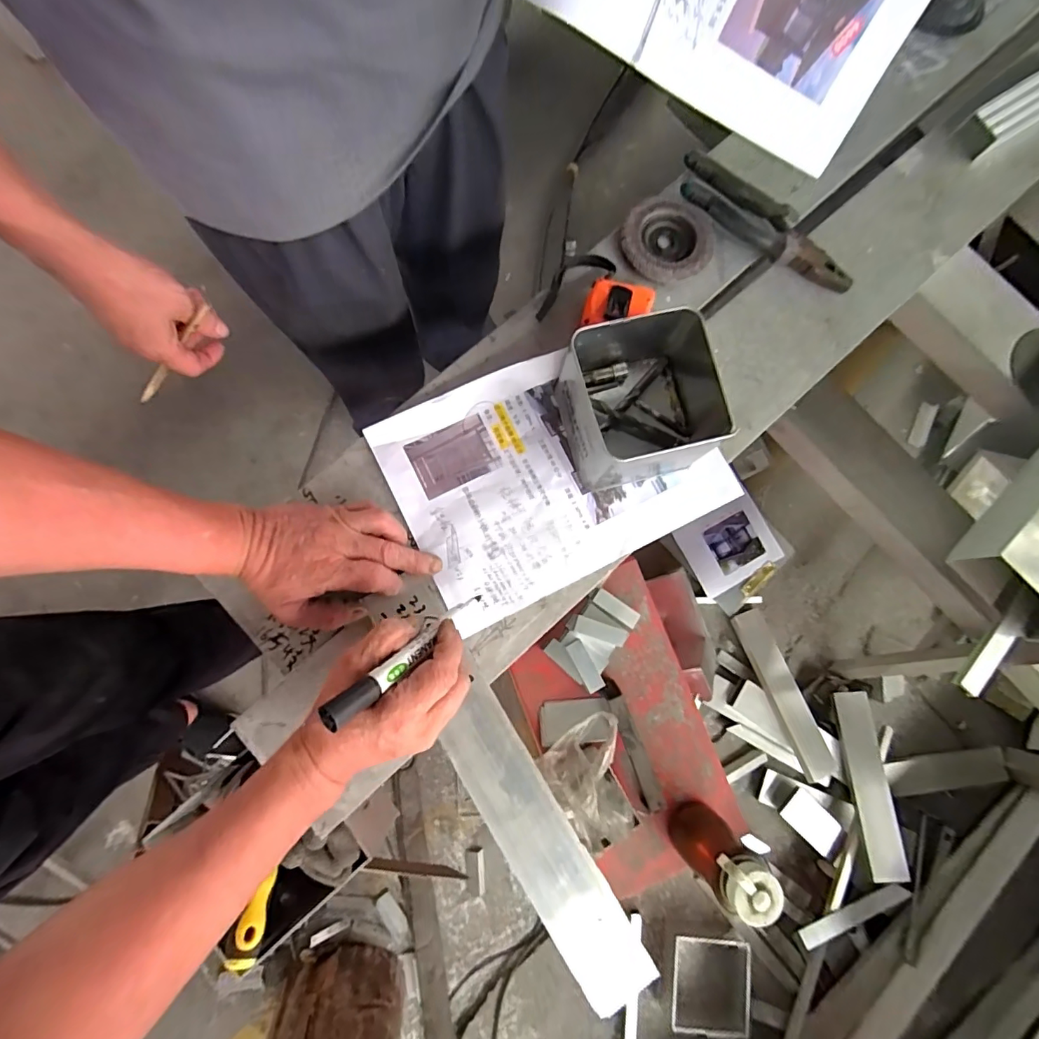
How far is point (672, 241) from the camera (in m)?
0.498
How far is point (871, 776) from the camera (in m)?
1.026
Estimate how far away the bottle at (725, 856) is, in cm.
64.0
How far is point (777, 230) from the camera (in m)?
0.501
